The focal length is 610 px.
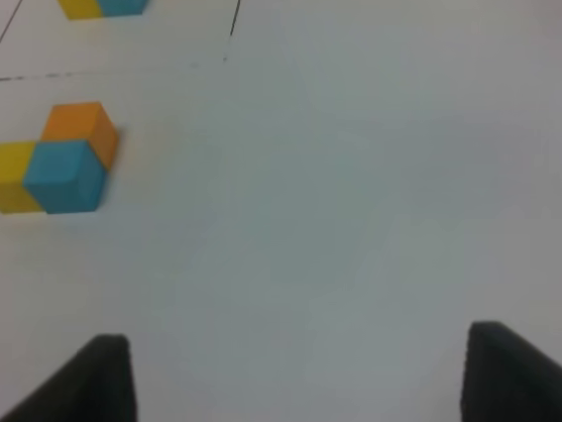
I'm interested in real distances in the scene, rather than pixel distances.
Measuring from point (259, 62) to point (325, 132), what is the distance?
0.108 meters

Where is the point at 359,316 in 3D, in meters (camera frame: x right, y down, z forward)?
(0.049, 0.065, 0.384)

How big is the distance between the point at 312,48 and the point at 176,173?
0.566ft

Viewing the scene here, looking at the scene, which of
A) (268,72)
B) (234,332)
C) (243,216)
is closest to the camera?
(234,332)

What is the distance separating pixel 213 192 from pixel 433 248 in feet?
0.540

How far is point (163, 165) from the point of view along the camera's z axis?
1.584 ft

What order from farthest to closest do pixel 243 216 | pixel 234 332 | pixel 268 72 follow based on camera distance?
pixel 268 72, pixel 243 216, pixel 234 332

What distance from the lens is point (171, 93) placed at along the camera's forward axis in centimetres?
53.4

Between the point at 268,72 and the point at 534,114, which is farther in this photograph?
the point at 268,72

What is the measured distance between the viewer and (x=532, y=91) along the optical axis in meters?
0.479

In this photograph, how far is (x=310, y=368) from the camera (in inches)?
14.47

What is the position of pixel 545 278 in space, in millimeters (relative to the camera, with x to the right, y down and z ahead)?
(162, 41, 383)

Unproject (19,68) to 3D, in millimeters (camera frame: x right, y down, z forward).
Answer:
(-247, -135, 582)

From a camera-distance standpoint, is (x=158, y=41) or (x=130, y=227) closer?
(x=130, y=227)

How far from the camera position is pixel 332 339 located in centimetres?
37.7

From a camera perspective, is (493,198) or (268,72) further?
(268,72)

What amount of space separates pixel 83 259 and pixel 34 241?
0.045 metres

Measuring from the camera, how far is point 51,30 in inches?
24.11

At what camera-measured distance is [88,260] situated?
43.6cm

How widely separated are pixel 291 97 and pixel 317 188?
101mm

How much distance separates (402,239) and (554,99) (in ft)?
0.567

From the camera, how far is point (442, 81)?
0.499 meters

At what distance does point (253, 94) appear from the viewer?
520mm
